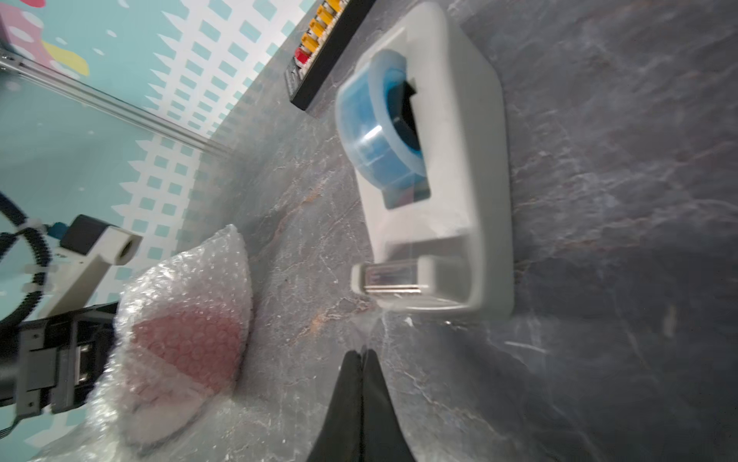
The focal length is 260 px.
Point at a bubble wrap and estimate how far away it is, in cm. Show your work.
Location: (167, 380)
Opposite edges: (115, 332), (230, 393)
Apparent span = sqrt((230 - 115)^2 + (393 - 332)^2) = 130 px
True span: about 10.0 cm
Depth = focal length * true span / apparent span = 260 * 10.0 / 130 = 20.0 cm
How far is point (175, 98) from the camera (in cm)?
65.1
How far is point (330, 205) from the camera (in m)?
0.207
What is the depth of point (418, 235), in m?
0.101
